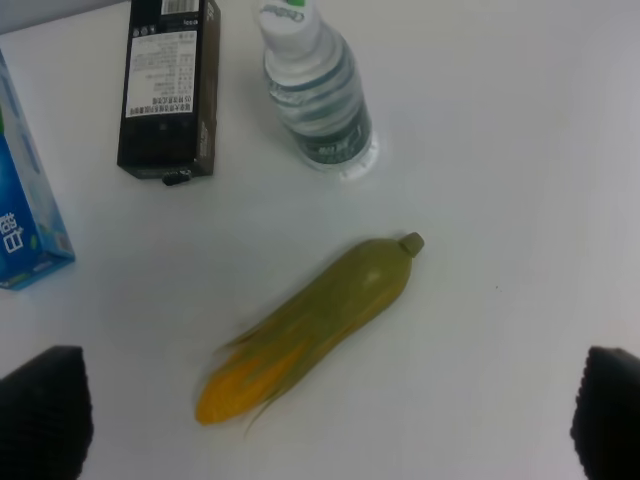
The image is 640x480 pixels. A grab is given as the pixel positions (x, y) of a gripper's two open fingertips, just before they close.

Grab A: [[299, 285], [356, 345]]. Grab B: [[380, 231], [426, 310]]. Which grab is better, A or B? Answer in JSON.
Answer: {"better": "A", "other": "off_balance"}

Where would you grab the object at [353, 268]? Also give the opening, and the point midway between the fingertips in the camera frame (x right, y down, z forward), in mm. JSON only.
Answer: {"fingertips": [[285, 291], [340, 365]], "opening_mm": 67, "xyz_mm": [-7, 63, 439]}

